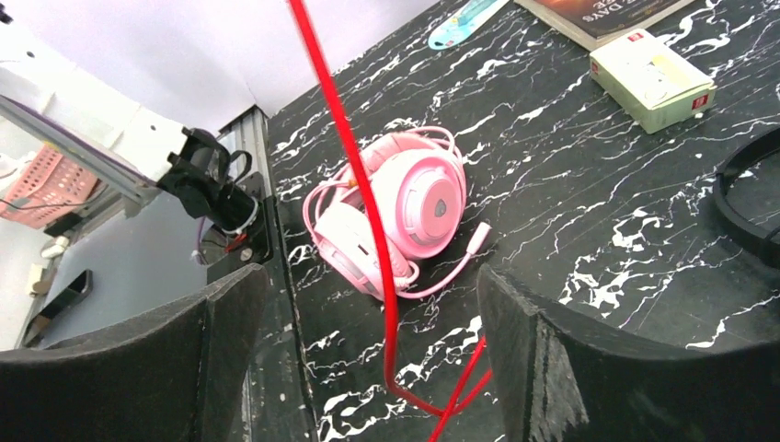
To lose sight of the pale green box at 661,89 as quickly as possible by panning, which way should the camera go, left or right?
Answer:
left
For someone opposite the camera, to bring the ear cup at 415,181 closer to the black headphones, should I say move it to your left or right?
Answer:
left
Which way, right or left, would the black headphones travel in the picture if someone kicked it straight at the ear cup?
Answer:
left
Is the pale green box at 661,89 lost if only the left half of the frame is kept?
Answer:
yes
